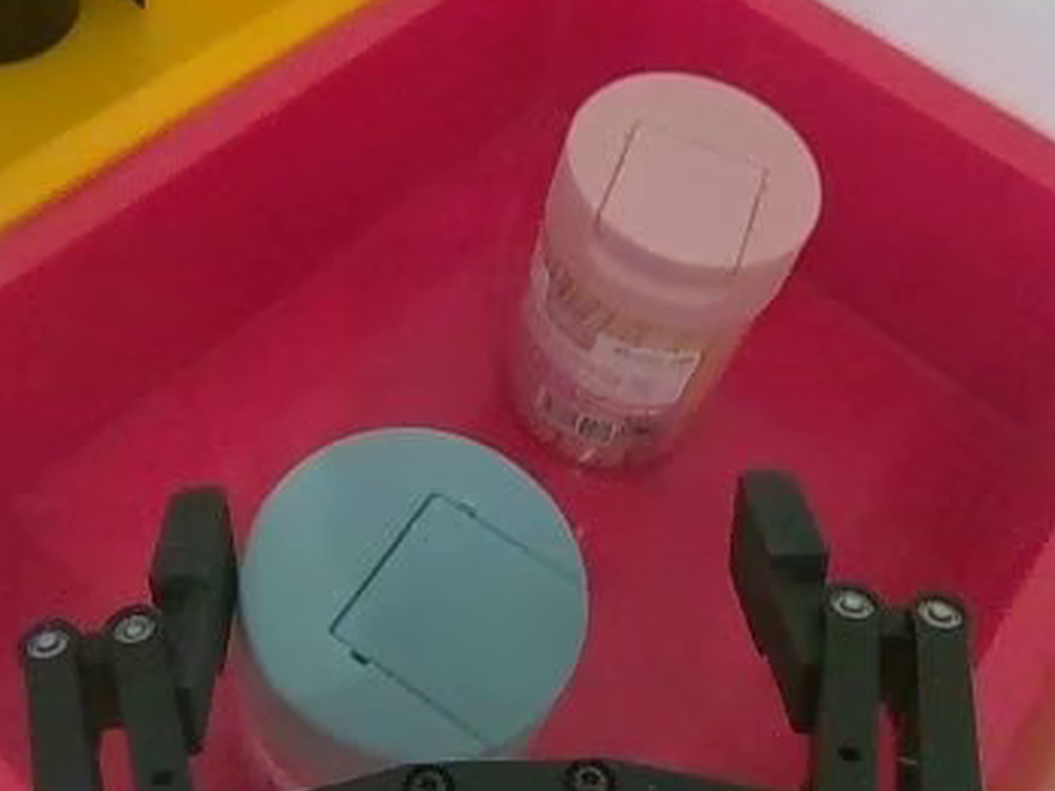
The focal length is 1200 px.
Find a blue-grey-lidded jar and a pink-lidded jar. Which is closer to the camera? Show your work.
Blue-grey-lidded jar: at (413, 571), depth ≈ 16.2 cm
Pink-lidded jar: at (683, 204), depth ≈ 21.7 cm
Depths: 16.2 < 21.7
Closer to the camera: blue-grey-lidded jar
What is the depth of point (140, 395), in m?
0.262
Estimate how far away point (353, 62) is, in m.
0.249
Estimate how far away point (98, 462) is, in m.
0.256
